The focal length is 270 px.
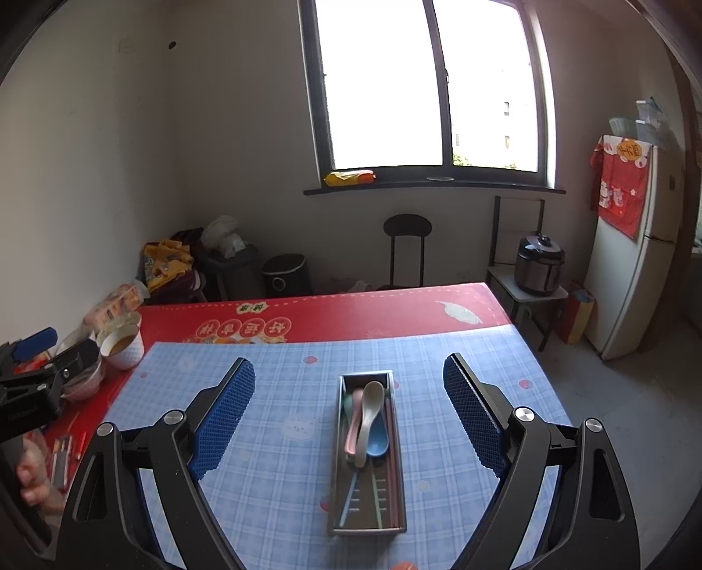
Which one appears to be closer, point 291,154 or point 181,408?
point 181,408

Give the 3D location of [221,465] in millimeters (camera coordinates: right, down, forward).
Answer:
(-206, 289, 347)

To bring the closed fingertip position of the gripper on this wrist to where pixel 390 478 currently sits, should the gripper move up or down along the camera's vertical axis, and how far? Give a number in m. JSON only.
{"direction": "down", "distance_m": 0.232}

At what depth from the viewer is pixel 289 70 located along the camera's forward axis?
1.00 metres

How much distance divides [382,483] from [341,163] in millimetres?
1446

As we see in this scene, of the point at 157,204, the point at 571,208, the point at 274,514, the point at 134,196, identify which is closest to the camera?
the point at 274,514

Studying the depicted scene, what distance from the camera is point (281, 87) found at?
41.31 inches

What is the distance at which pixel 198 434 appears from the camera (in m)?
0.07

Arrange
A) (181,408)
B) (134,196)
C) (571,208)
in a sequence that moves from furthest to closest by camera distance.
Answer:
(571,208), (134,196), (181,408)

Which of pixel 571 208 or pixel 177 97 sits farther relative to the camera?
pixel 571 208

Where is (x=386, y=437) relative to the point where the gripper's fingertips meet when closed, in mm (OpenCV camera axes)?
(60, 186, 238)

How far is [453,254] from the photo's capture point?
1.45 m

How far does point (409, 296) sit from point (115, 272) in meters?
1.18

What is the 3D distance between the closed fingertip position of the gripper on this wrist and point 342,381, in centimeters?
34.7

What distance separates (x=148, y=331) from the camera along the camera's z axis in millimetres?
703

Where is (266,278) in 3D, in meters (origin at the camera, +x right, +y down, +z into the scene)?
(-0.394, -0.066, 1.313)

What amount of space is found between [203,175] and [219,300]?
0.71m

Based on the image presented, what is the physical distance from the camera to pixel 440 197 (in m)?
1.29

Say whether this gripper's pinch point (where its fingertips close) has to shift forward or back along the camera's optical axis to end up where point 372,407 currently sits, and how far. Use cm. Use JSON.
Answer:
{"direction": "forward", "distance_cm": 27.9}

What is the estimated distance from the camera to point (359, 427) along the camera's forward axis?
39.6cm

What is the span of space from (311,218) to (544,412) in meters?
1.30

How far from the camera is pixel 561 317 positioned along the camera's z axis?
138.2cm

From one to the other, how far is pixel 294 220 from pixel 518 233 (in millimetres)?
1305

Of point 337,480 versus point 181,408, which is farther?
point 181,408

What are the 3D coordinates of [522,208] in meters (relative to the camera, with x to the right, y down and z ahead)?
(1.022, -0.484, 1.280)

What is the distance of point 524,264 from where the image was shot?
3.702 ft

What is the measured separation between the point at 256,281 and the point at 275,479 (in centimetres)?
127.5
